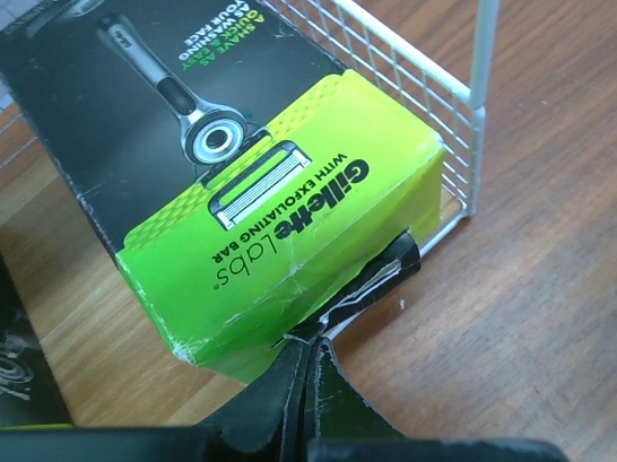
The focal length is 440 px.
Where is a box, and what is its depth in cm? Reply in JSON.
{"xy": [14, 392], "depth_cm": 17.7}
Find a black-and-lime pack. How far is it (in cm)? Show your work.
Location: (242, 172)
Edges: (94, 227), (335, 59)
Apparent size = sqrt((335 - 94)^2 + (227 - 59)^2) = 294 px
True size ≈ 9.0 cm
Depth = focal length * true size / apparent size = 440 * 9.0 / 294 = 13.5 cm
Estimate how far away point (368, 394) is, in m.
0.183
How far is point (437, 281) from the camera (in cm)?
18.9
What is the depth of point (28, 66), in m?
0.157
